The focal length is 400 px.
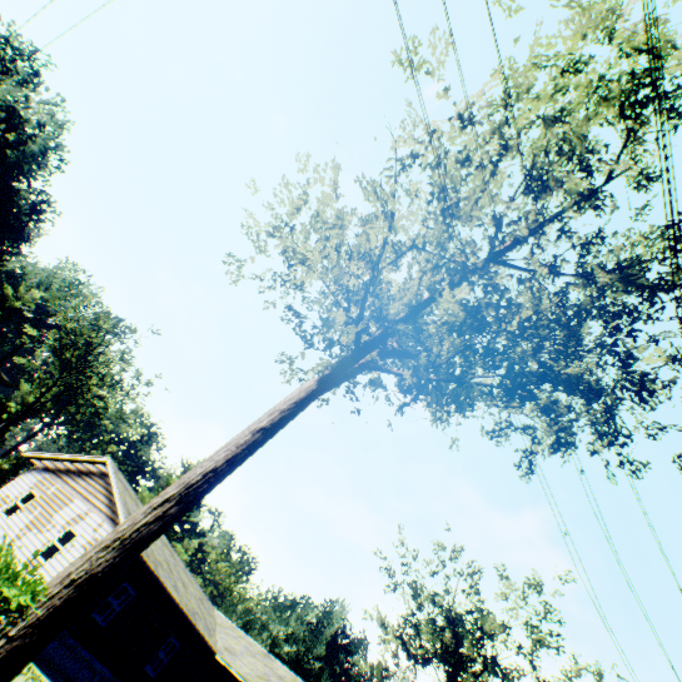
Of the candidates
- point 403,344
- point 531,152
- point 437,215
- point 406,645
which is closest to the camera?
point 437,215

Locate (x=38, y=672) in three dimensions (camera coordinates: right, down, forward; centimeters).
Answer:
(-1076, 1183, 1470)

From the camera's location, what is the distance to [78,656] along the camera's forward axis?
17401mm

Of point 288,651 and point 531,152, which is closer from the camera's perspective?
point 531,152

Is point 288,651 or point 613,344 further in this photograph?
point 288,651

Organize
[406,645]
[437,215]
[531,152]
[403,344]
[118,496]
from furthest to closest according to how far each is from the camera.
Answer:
[406,645] → [118,496] → [403,344] → [531,152] → [437,215]

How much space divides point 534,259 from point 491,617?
92.0 ft

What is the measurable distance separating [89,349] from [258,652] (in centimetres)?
4116

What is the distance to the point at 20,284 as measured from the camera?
78.8 metres

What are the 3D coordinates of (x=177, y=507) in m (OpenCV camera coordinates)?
(-2.92, 2.98, 7.29)

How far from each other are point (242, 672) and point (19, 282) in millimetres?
87171

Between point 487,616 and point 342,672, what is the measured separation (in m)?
50.2

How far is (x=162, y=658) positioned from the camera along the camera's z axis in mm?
22838

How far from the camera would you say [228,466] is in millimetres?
8081

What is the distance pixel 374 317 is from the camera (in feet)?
32.1

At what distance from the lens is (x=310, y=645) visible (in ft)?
201

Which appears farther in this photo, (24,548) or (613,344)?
(24,548)

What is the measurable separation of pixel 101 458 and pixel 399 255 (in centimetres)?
2121

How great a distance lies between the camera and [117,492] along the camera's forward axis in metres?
19.9

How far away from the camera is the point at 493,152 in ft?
27.5

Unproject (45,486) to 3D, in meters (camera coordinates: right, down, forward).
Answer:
(-15.92, 7.86, 22.34)

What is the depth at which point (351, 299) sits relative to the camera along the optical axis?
1093cm

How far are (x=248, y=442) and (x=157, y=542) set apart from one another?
59.0ft
